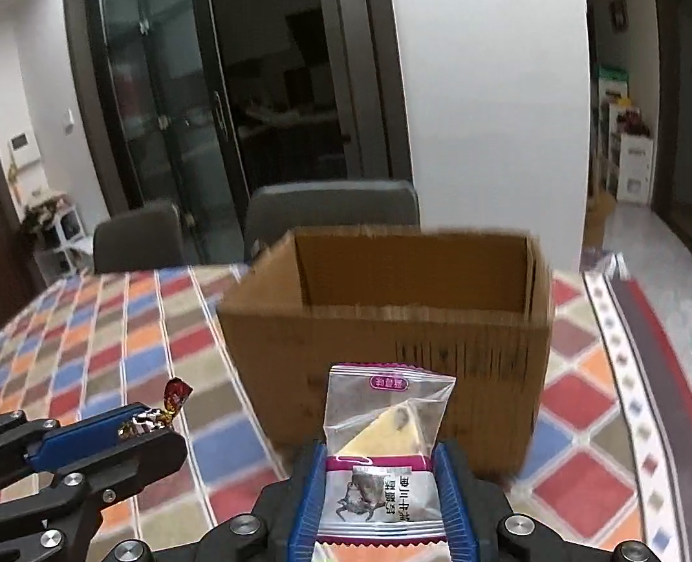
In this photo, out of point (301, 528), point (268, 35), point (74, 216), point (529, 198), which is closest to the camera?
point (301, 528)

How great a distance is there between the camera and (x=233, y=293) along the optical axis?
29.7cm

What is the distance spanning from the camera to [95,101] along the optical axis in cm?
158.8

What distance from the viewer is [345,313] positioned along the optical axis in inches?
9.49

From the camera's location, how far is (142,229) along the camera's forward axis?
92.0 cm

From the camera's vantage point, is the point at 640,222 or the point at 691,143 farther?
the point at 640,222

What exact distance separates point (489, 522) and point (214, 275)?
714 millimetres

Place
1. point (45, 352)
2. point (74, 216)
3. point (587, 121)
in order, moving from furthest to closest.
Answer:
point (74, 216)
point (587, 121)
point (45, 352)

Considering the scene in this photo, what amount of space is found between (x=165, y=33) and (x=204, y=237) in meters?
1.018

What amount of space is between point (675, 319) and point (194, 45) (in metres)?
2.445

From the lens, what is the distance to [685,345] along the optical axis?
1.237 metres

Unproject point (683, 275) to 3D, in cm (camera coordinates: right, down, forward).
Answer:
(192.6, -12.2, 169.4)

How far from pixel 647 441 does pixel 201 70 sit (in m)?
1.796

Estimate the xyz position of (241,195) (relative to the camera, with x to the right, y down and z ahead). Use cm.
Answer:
(-45.0, -37.5, 165.8)

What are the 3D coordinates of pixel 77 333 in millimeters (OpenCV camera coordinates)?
(-530, 79, 650)

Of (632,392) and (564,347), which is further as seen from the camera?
(564,347)

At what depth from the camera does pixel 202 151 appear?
163.8 centimetres

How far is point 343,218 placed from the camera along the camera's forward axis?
28.39 inches

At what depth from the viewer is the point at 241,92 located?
189.3 centimetres

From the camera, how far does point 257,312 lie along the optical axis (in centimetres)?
26.5

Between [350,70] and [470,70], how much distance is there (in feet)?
1.717

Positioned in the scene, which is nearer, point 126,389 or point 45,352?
point 126,389

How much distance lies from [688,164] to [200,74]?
3.063 meters
